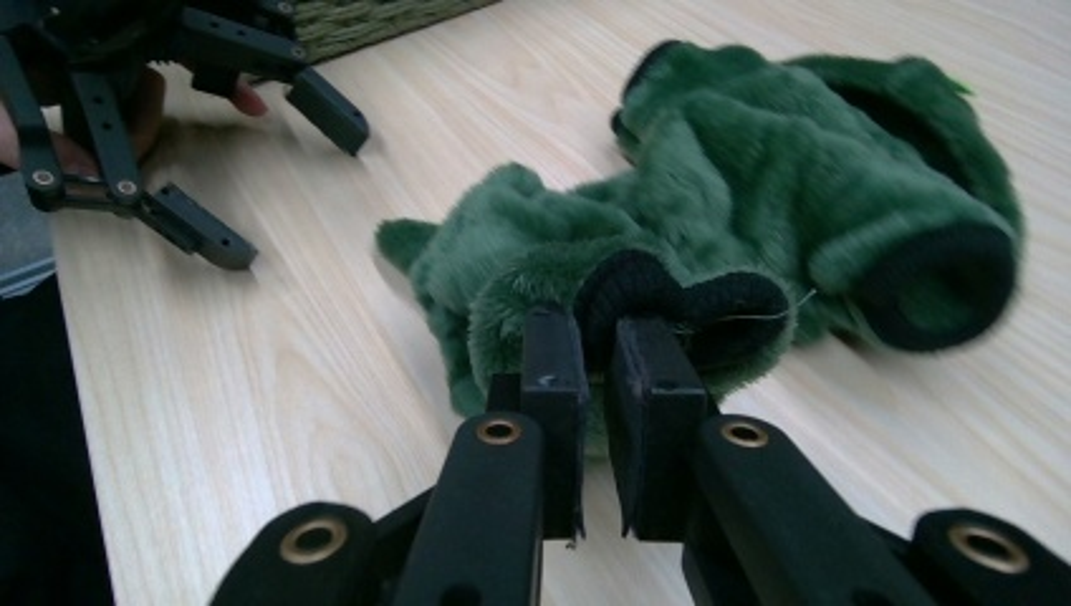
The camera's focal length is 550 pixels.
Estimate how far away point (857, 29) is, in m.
0.336
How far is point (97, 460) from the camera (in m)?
0.187
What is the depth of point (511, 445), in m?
0.066
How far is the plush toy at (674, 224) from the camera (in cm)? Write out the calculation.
True span ≈ 21.5 cm
Endpoints: (412, 282), (996, 153)
Span in the image = √((996 − 412)² + (282 − 153)²) = 598 px
Distance from the camera = focal length × true span ÷ span in the image = 550 × 21.5 ÷ 598 = 19.8 cm
